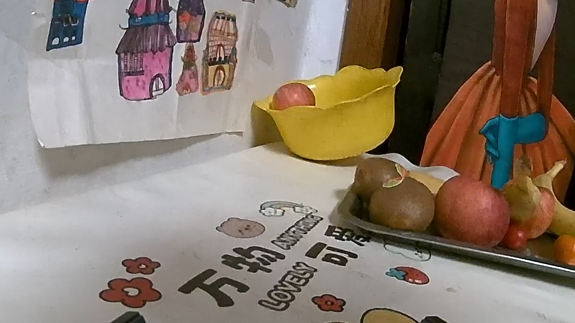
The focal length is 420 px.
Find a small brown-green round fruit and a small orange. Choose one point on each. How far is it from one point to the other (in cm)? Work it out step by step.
Small brown-green round fruit: pixel (405, 206), depth ≈ 32.9 cm
Small orange: pixel (569, 248), depth ≈ 31.8 cm
Offset in the image plane ≈ 16.7 cm
Depth offset = 32.9 - 31.8 = 1.1 cm
Straight-line distance = sqrt(offset in the image plane^2 + depth offset^2) = sqrt(16.7^2 + 1.1^2) = 16.7 cm
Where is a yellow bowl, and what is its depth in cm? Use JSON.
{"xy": [352, 117], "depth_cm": 52.8}
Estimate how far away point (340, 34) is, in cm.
73.3
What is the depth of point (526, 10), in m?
0.905
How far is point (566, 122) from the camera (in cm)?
104.8
